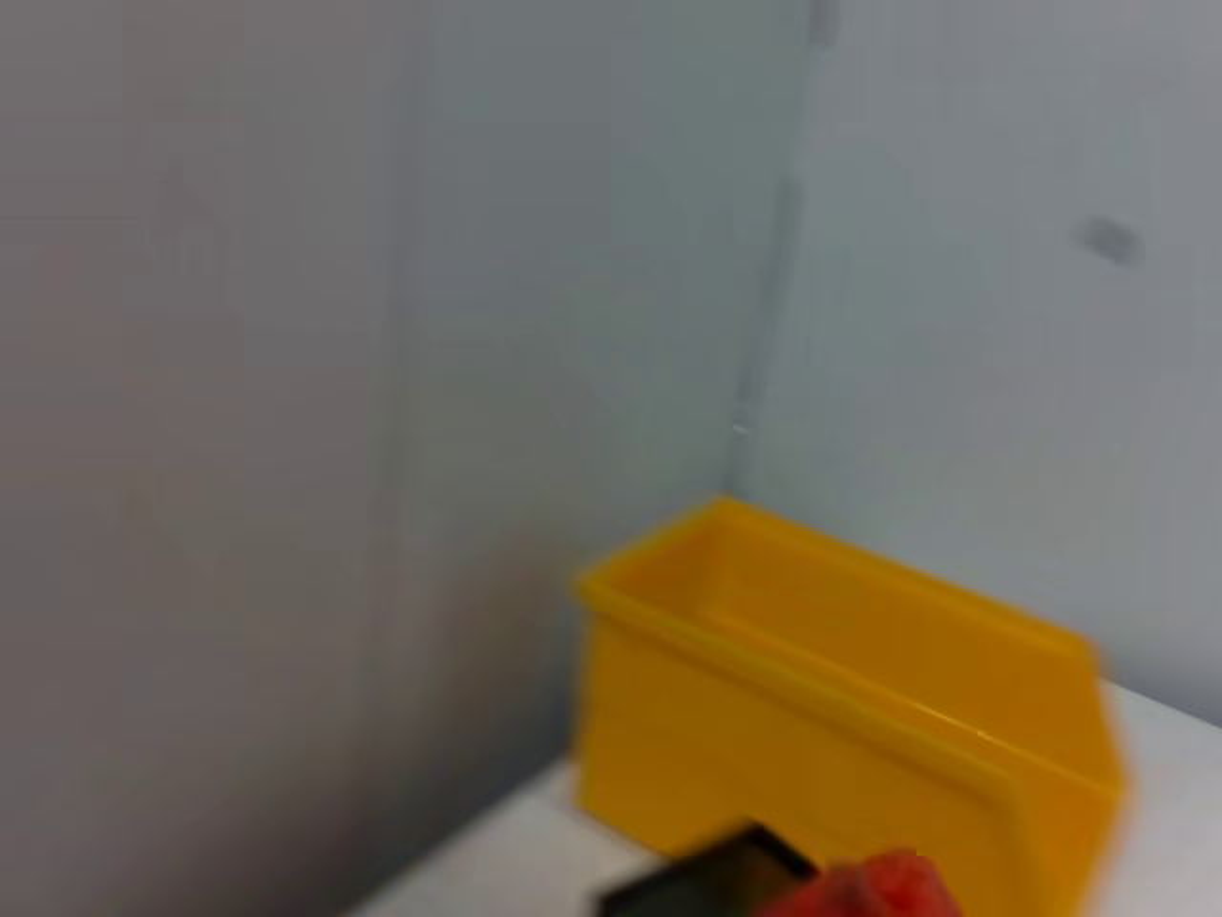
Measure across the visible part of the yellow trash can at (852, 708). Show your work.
Actual size ~ 23.7 cm
Edges: (585, 655), (1122, 763)
Size in pixels = sqrt((1122 - 585)**2 + (763 - 655)**2) = 548 px
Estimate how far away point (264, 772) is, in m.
0.463
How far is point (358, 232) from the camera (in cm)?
41.5
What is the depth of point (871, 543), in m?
0.810
